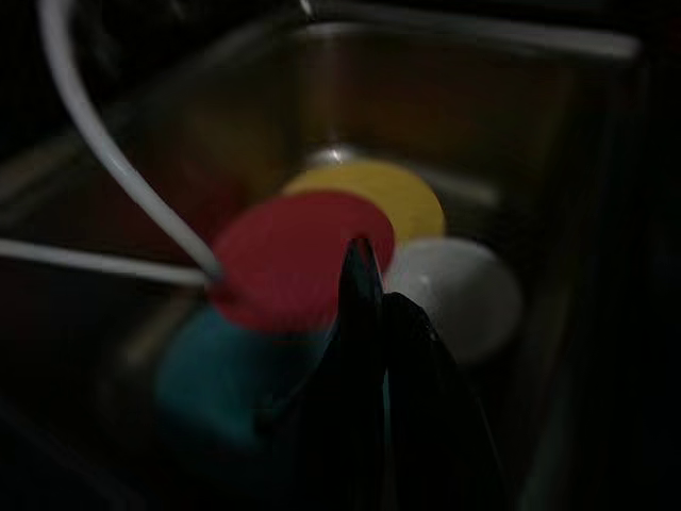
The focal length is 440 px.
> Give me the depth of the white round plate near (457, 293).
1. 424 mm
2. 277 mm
1. 424 mm
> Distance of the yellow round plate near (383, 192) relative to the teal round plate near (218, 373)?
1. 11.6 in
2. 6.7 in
1. 11.6 in
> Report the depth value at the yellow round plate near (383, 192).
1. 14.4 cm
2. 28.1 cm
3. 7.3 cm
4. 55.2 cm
4. 55.2 cm
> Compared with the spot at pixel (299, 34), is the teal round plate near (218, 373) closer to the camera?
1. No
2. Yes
2. Yes
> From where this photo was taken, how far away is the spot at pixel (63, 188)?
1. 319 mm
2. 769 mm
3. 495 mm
1. 319 mm
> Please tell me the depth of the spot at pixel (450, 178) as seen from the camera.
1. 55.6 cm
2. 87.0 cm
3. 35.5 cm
1. 55.6 cm
